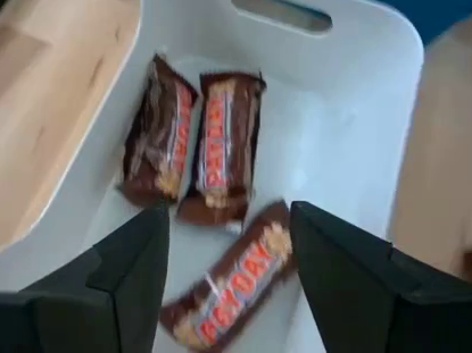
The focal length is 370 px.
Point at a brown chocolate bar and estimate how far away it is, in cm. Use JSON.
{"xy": [213, 206], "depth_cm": 20.0}
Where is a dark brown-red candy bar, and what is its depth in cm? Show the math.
Pixel: (206, 318)
Opposite edges: (220, 261), (262, 304)
Size in pixels = √((262 − 220)² + (304 − 261)²) = 60 px
True size ≈ 2.9 cm
Depth = focal length × true size / size in pixels = 370 × 2.9 / 60 = 17.9 cm
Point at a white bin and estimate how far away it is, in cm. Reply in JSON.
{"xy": [339, 73], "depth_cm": 21.7}
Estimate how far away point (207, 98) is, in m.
0.223
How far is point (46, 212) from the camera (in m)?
0.164
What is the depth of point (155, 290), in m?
0.085
